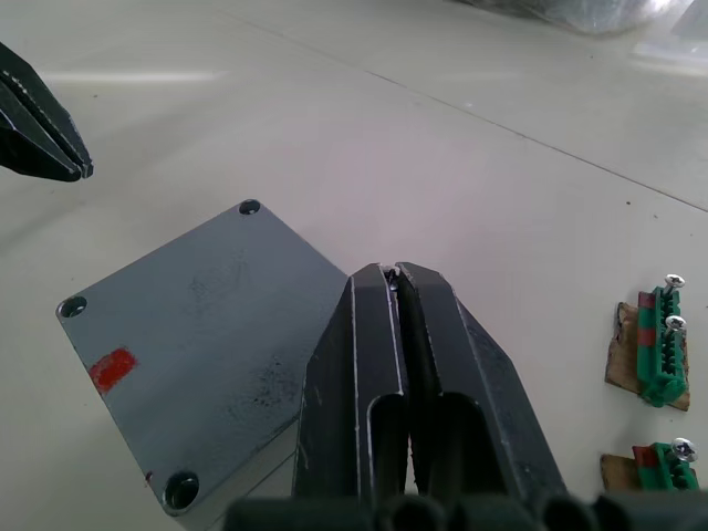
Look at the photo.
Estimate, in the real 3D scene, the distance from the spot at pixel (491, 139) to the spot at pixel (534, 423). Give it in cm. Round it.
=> Approximately 23 cm.
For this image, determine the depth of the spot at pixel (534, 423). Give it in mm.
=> Approximately 61 mm.
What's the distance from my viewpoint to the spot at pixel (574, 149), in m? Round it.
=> Approximately 0.25 m.
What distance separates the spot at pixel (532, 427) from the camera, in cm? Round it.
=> Approximately 6 cm.
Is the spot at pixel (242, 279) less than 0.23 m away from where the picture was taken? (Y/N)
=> Y.
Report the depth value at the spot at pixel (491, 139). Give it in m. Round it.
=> Approximately 0.26 m.
